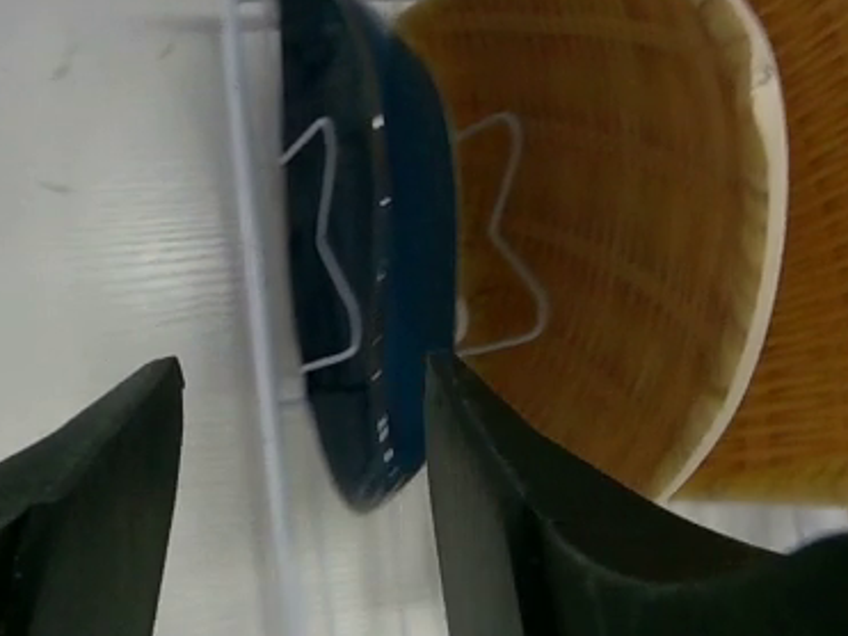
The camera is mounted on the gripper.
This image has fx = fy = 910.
1. If the camera pans left, does the orange-yellow woven plates seen at (604,209) leave the frame earlier or later than whatever is at the centre right now? Answer in JSON.
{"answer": "earlier"}
2. Which side of the image is free of the orange-yellow woven plates seen at (604,209), right or left? Answer in JSON.
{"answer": "left"}
